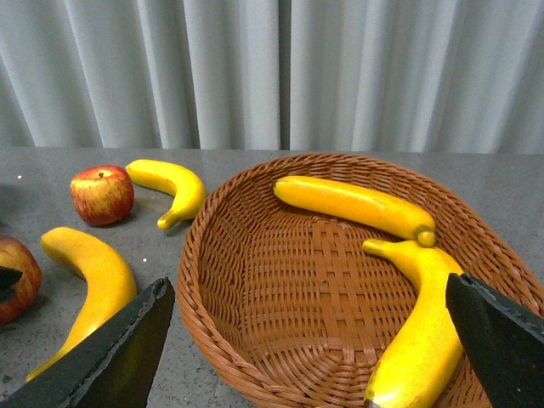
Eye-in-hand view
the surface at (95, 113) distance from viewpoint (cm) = 62.9
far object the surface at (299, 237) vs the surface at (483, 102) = surface at (483, 102)
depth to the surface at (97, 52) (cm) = 57.5
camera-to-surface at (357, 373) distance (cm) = 23.7
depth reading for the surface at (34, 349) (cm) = 26.8
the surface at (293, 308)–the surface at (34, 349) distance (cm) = 21.1
